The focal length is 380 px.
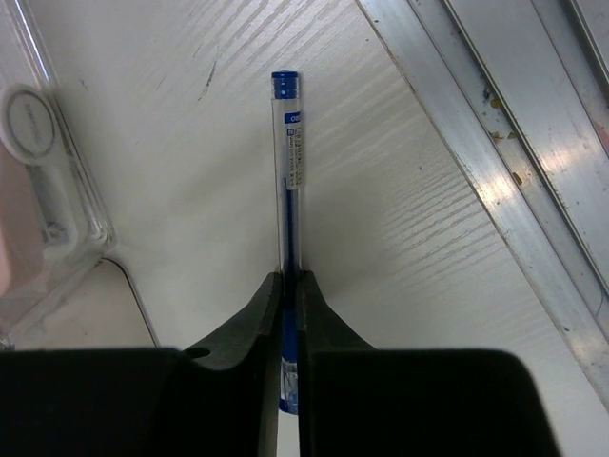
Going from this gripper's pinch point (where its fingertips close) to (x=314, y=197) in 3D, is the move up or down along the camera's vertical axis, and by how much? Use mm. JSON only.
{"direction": "up", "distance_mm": 32}

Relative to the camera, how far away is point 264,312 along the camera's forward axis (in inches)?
3.91

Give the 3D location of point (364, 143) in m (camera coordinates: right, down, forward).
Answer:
(0.020, -0.030, 0.130)

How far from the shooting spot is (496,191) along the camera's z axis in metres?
0.135

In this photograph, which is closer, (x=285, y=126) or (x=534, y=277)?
(x=285, y=126)

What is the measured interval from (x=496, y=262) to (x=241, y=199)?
0.330 feet

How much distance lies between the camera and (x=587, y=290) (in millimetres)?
148

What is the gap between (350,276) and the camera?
0.152 metres

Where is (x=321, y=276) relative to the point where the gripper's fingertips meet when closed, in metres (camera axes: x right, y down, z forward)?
(0.011, -0.001, 0.004)

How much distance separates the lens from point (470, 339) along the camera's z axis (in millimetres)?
160

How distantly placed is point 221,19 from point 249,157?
0.045 meters

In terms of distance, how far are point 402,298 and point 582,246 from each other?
2.77 inches

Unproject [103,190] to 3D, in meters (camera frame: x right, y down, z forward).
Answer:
(-0.080, -0.016, 0.146)

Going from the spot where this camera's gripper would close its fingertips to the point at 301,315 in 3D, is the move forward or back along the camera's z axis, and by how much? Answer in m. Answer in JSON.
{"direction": "back", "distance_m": 0.052}

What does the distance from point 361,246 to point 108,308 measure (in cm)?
11.7

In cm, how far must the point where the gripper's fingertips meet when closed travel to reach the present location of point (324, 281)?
1.4

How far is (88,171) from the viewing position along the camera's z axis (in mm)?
143

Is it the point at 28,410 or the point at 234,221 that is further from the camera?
the point at 234,221

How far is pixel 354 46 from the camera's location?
0.117 metres

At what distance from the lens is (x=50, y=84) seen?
13.0 centimetres

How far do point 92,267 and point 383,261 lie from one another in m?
0.116

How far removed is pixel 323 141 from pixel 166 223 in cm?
7.1

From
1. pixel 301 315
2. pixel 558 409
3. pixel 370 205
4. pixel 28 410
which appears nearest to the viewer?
pixel 28 410

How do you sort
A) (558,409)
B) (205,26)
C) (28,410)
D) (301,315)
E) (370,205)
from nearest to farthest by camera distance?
(28,410) → (301,315) → (205,26) → (370,205) → (558,409)

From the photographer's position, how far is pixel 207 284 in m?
0.161

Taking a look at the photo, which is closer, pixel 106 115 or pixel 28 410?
pixel 28 410

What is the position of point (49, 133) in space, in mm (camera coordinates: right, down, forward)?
(-89, -34, 128)
